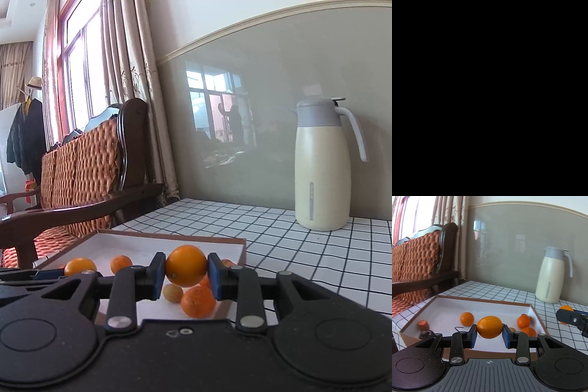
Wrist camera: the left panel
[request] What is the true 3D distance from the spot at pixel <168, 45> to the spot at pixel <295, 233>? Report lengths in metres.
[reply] About 0.808 m apart.
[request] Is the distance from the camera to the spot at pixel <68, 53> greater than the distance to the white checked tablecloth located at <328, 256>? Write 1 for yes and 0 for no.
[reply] 1
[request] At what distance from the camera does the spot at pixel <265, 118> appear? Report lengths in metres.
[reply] I'd say 0.581 m.
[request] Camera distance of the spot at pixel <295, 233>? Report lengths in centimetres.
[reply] It's roughly 43.3 cm from the lens.
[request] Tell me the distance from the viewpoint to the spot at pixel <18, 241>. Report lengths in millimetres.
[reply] Roughly 441 mm.
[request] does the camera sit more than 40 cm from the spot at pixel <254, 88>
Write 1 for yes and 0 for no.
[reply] 1
